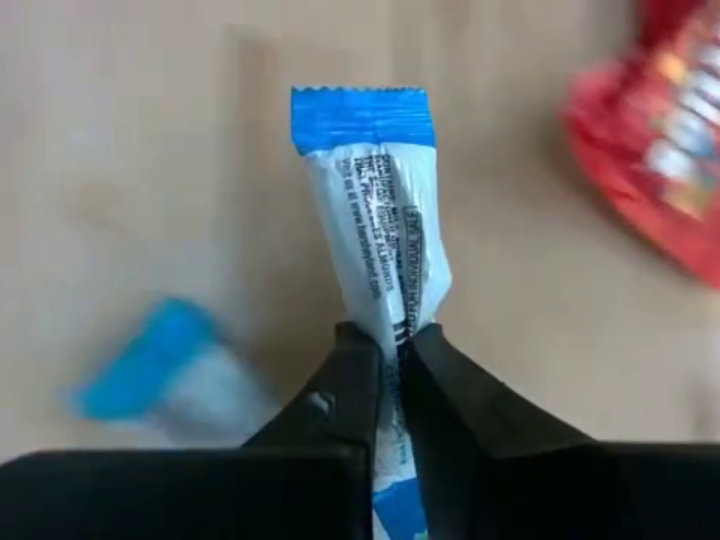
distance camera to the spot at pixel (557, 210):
5.2 inches.
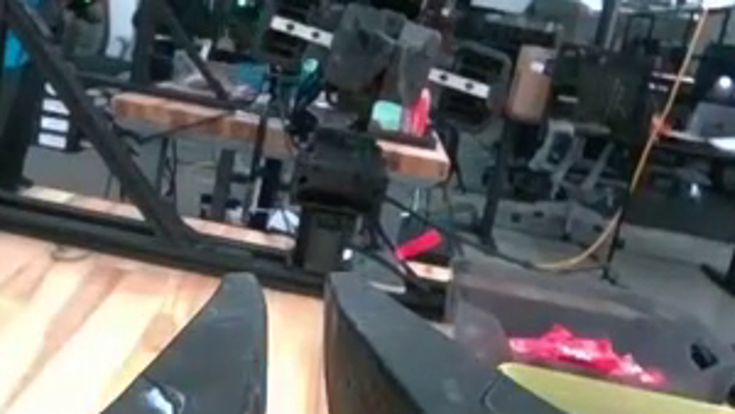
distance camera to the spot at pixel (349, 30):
22.7 inches.
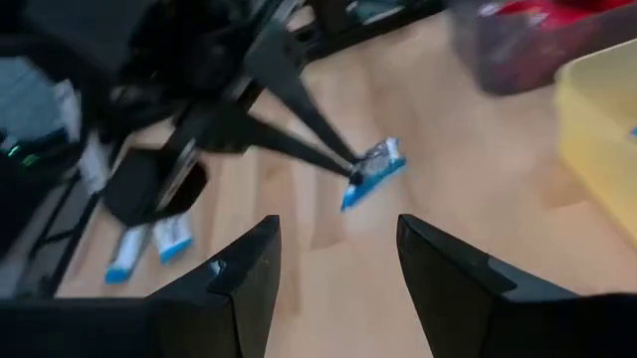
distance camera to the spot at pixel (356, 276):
9.2 inches.
